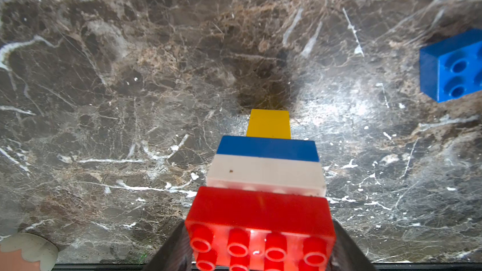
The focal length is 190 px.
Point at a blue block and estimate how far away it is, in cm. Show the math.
Position in the image: (460, 61)
Endpoints: (455, 36), (471, 92)
Size in the image = √((471 − 455)² + (92 − 36)²) = 58 px
True size ≈ 3.5 cm
Depth = focal length × true size / size in the image = 190 × 3.5 / 58 = 11.5 cm
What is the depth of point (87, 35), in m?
0.147
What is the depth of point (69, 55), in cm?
15.6
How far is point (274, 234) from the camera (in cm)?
7.9
